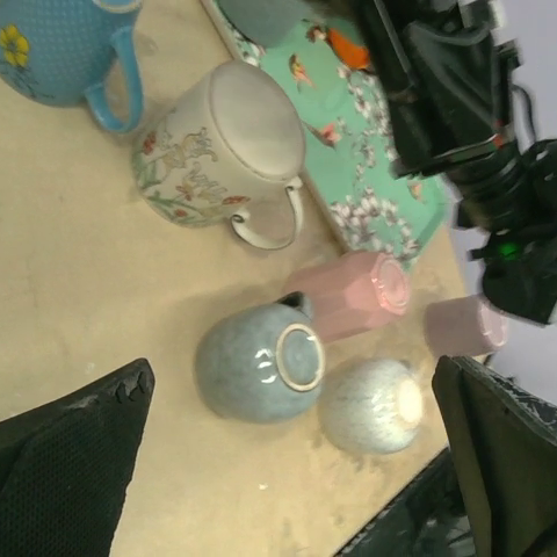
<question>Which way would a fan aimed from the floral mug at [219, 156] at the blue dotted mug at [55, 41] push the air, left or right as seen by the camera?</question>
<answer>Left.</answer>
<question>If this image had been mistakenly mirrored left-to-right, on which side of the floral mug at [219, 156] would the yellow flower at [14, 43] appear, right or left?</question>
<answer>Right.</answer>
